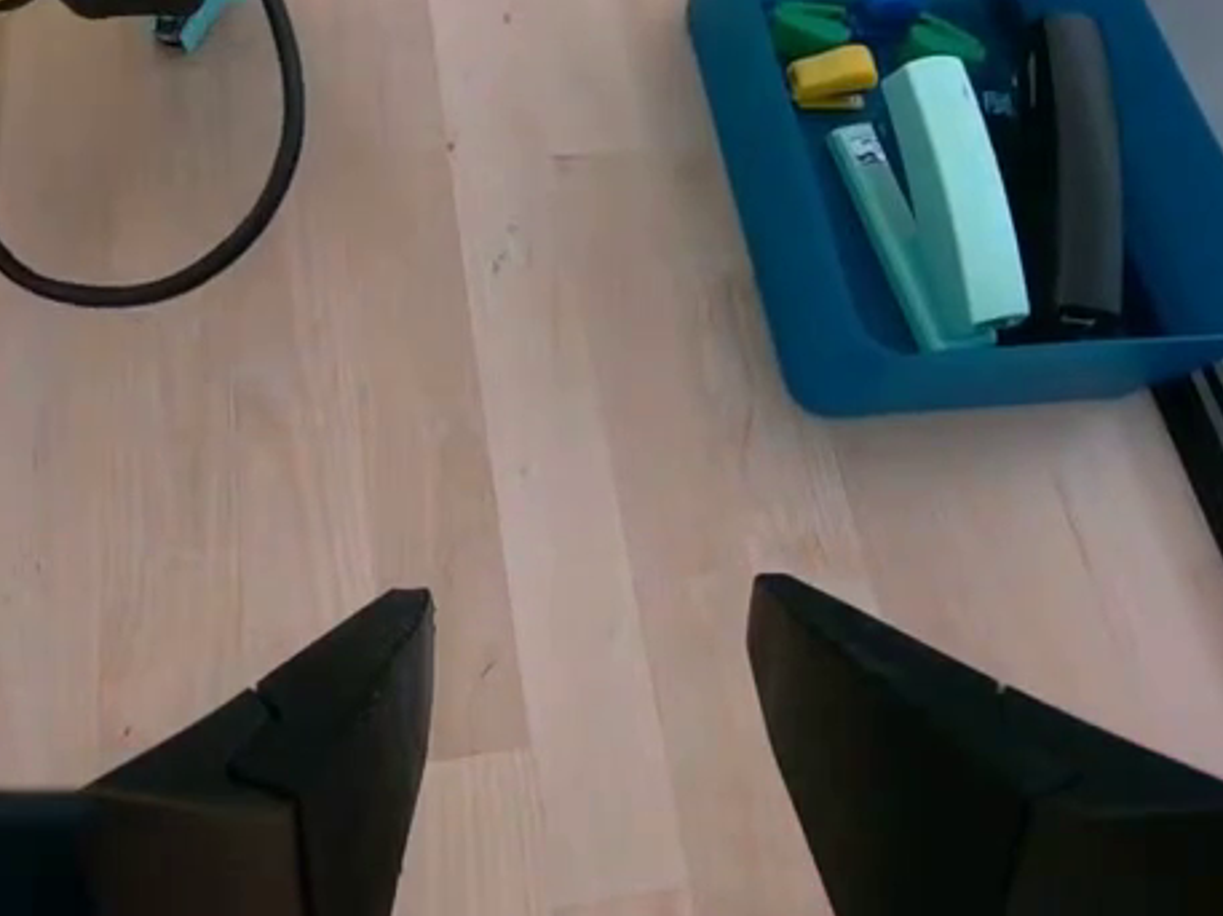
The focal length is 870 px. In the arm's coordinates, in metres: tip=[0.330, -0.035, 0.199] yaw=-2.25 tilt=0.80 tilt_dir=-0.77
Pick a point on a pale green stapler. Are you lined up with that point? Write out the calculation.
Pale green stapler: at (959, 191)
Going straight down, the gripper lands at: (479, 767)
Gap right in the image ≈ 0.184 m
Gap up in the image ≈ 0.216 m
Image right, in the arm's axes = (cos(yaw), sin(yaw)) = (cos(-2.25), sin(-2.25)) = (-0.628, -0.778)
Image up, in the arm's axes = (-sin(yaw), cos(yaw)) = (0.778, -0.628)
Move = gap right × image right + gap up × image up = 0.184 × (-0.628, -0.778) + 0.216 × (0.778, -0.628) = (0.052, -0.279) m
New position = tip + move = (0.330, -0.035) + (0.052, -0.279) = (0.382, -0.314) m
Distance to move = √(0.052² + (-0.279)²) = 0.284 m
Lined up (within 0.02 m)? 0.284 ≥ 0.02, so no
